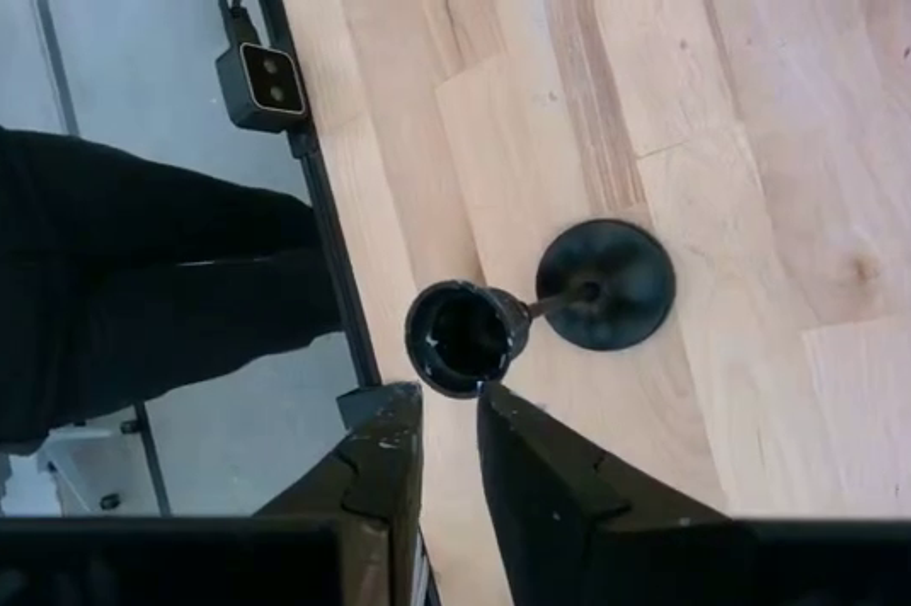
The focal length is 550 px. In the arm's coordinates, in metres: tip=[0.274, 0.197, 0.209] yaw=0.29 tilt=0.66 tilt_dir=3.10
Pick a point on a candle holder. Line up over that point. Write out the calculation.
Candle holder: pixel (607, 283)
Going straight down, the gripper lands at: (660, 297)
Gap right in the image ≈ -0.024 m
Gap up in the image ≈ 0.006 m
Image right, in the arm's axes = (cos(yaw), sin(yaw)) = (cos(0.29), sin(0.29)) = (0.958, 0.286)
Image up, in the arm's axes = (-sin(yaw), cos(yaw)) = (-0.286, 0.958)
Move = gap right × image right + gap up × image up = -0.024 × (0.958, 0.286) + 0.006 × (-0.286, 0.958) = (-0.025, -0.001) m
Target = tip + move = (0.274, 0.197) + (-0.025, -0.001) = (0.249, 0.196) m
Distance to move = √((-0.025)² + (-0.001)²) = 0.025 m
Lined up already (within 0.02 m)? 0.025 ≥ 0.02, so no
